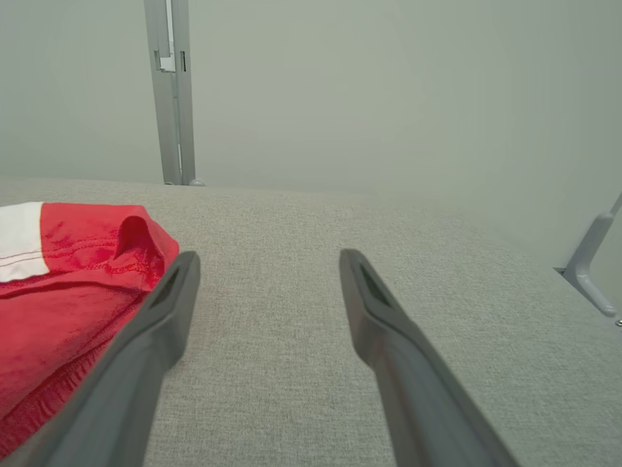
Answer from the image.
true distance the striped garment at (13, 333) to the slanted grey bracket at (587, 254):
45 inches.
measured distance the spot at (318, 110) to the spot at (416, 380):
28 inches.
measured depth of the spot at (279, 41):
25 inches.
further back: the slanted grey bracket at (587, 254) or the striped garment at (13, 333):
The slanted grey bracket.
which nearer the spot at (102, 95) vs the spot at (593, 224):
The spot at (102, 95).
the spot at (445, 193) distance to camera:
33 inches.
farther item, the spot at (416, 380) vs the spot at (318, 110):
The spot at (318, 110).
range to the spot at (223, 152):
29 inches.
